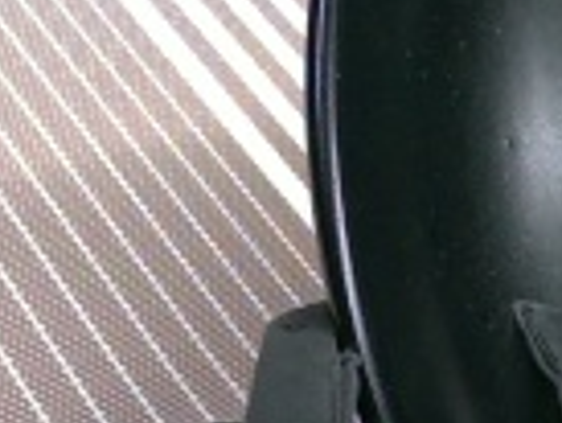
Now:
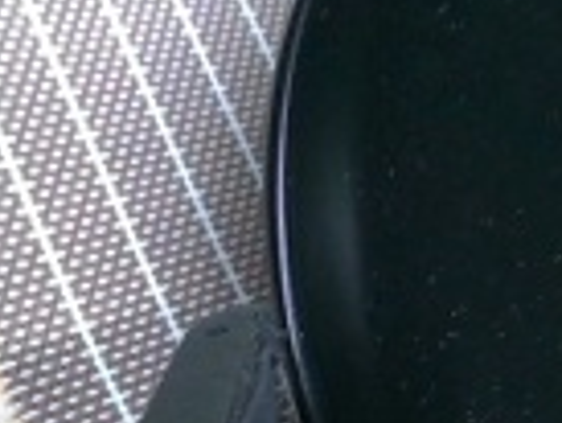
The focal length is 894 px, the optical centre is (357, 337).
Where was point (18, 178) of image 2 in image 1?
out of view
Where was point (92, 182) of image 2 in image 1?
out of view
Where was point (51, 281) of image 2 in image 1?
out of view
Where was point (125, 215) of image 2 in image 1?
out of view
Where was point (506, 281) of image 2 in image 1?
out of view
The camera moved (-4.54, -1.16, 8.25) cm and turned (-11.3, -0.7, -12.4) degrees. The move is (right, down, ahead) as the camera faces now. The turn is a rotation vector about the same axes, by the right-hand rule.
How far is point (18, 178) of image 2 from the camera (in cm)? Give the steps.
Same point in image 1: out of view, so can't triangulate
Depth ≈ 13.0 cm
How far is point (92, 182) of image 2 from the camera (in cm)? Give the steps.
Same point in image 1: out of view, so can't triangulate
Depth ≈ 13.5 cm
